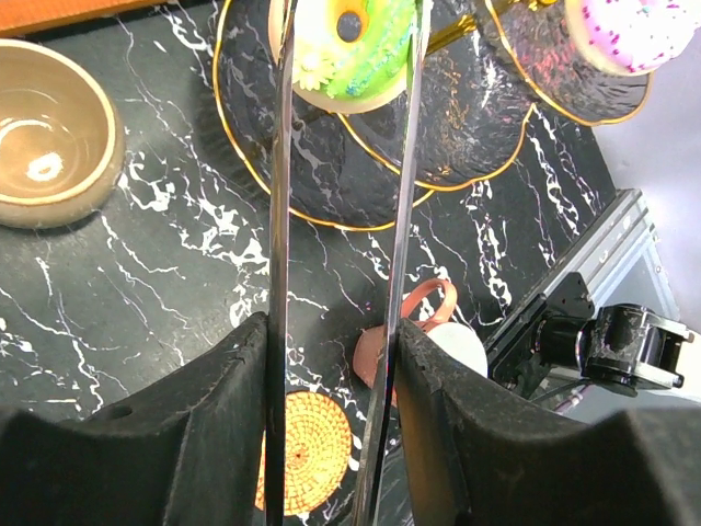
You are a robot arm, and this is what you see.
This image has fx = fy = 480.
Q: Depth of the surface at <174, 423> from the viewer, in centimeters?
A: About 6.1 centimeters from the camera.
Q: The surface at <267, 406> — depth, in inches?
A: I'd say 4.8 inches.
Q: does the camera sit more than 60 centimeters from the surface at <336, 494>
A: Nope.
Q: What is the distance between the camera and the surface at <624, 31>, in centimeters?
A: Depth: 23.2 centimeters.
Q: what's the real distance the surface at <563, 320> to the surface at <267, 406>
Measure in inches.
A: Around 20.0 inches, point to point.
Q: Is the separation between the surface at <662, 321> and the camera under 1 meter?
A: Yep.
